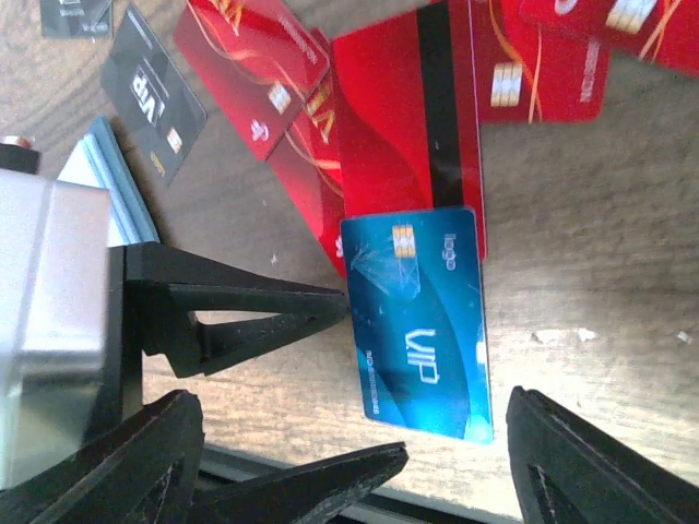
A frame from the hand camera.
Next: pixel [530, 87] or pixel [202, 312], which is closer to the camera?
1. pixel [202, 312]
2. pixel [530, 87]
2
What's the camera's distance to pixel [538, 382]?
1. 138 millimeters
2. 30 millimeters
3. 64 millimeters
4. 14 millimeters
1
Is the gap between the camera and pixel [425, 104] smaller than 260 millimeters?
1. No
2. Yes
2
